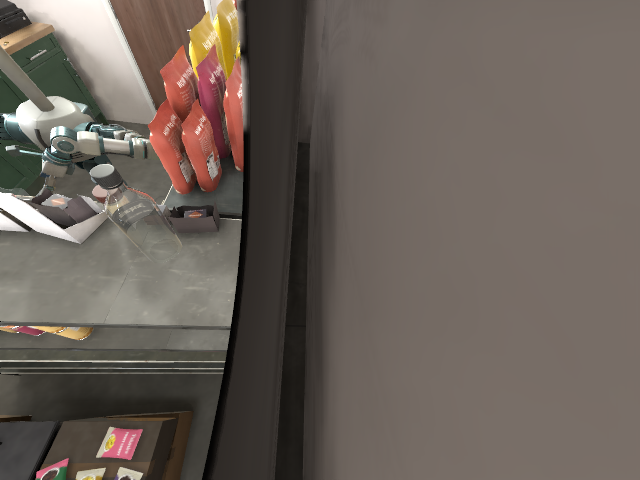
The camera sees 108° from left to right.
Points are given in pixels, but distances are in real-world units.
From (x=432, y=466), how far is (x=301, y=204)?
236.8 cm

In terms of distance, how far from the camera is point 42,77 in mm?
2043

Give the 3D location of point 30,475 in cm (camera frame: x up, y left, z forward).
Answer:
(-92.4, 113.5, 92.0)

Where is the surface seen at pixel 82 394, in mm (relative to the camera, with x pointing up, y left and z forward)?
(-934, 1435, 1417)

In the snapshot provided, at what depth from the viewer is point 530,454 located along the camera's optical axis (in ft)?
0.478

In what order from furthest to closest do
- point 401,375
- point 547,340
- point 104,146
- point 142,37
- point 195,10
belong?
1. point 142,37
2. point 195,10
3. point 104,146
4. point 401,375
5. point 547,340

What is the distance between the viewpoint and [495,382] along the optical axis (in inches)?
6.80

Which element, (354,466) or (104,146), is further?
(104,146)

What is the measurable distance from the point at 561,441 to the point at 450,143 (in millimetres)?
239

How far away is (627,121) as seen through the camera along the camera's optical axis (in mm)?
113

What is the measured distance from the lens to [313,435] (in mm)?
1046

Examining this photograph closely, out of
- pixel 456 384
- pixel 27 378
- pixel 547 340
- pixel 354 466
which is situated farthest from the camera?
pixel 27 378

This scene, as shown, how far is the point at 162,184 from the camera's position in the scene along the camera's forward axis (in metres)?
2.394

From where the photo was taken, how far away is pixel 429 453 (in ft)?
0.794

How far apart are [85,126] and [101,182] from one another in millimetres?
1008

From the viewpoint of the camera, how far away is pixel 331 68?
130.7 centimetres

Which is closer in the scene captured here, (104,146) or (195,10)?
(104,146)

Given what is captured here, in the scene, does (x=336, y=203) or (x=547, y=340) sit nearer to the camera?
(x=547, y=340)

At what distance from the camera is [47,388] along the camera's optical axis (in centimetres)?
141.0

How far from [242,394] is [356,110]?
2.453 ft

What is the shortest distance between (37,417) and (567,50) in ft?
7.889

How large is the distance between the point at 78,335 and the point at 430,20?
1.118 meters

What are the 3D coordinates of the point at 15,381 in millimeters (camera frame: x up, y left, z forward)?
(-849, 1828, 1408)
